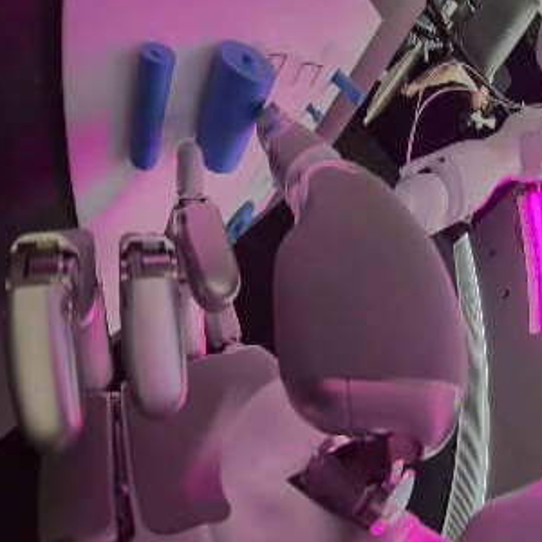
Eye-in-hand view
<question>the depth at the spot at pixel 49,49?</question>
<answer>4.4 centimeters</answer>
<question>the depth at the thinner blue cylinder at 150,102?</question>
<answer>7.9 centimeters</answer>
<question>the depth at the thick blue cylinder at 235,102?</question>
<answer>10.9 centimeters</answer>
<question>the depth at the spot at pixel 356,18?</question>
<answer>18.9 centimeters</answer>
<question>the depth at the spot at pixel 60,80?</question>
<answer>5.4 centimeters</answer>
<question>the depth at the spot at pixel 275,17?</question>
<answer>11.3 centimeters</answer>
